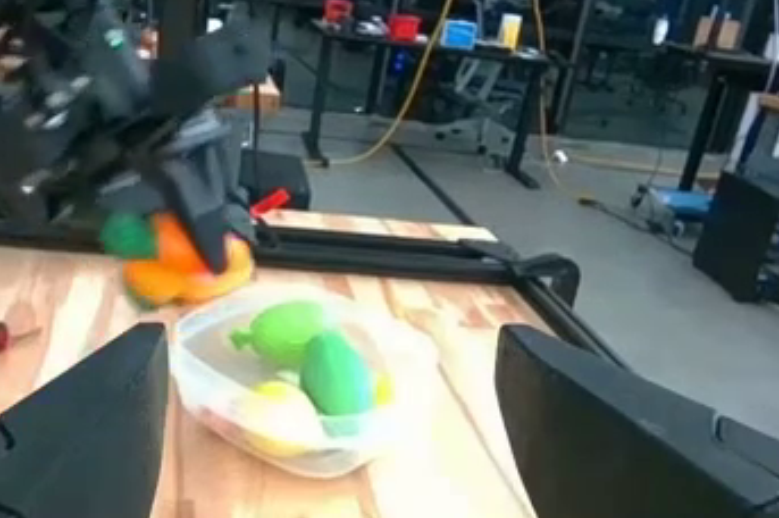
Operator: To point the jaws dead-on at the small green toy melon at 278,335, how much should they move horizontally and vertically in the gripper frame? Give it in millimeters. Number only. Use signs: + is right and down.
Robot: (-16, 201)
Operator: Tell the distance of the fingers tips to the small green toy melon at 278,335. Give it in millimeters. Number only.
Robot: 425
